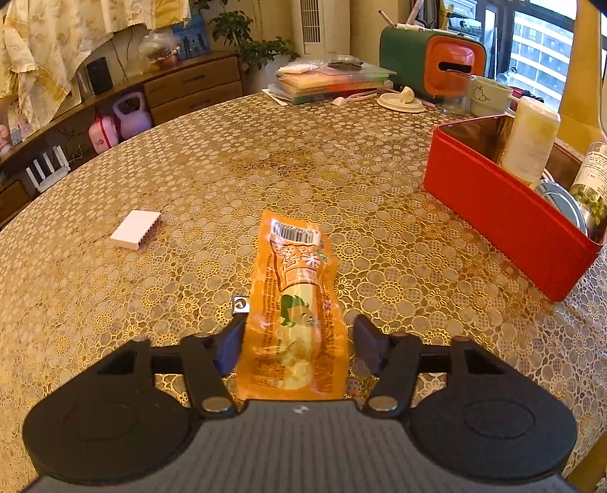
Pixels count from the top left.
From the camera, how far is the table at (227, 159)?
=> 0.317 m
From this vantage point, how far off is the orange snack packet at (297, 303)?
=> 0.137 m
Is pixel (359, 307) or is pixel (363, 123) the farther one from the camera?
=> Pixel (363, 123)
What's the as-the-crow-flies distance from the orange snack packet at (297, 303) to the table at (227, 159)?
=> 0.240 m
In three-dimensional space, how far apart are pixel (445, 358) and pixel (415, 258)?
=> 0.128 m
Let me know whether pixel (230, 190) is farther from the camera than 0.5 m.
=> No
